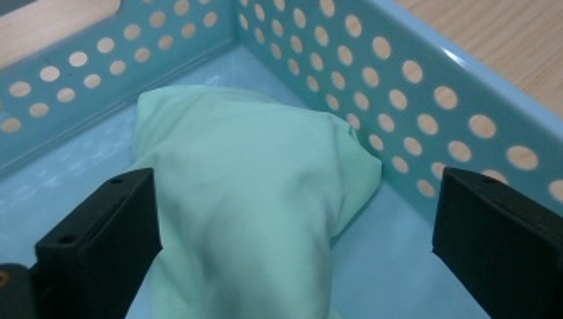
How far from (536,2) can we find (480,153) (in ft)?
0.64

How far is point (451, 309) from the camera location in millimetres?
159

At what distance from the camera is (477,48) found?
9.26 inches

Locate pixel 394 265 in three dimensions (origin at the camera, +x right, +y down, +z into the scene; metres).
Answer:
(0.051, 0.048, 0.168)

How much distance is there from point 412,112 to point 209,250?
0.09 meters

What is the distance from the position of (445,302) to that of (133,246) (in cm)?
13.6

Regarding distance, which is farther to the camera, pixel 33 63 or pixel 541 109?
pixel 33 63

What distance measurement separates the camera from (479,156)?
0.13 metres

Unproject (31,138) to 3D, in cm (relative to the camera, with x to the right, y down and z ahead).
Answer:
(-13.2, -1.1, 18.7)

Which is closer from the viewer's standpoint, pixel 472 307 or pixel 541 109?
pixel 541 109

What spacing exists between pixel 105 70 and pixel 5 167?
73 millimetres

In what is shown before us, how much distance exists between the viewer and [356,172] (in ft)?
0.57

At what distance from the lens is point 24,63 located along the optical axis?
0.16 metres

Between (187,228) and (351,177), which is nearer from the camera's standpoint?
(187,228)

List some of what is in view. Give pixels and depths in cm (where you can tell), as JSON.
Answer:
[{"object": "cloth", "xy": [246, 212]}, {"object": "basket wall", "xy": [450, 111], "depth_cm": 13.0}]

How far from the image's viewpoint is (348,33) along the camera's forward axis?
15.0 cm

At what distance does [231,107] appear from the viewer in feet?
0.52

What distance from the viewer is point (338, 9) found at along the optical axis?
14.7cm
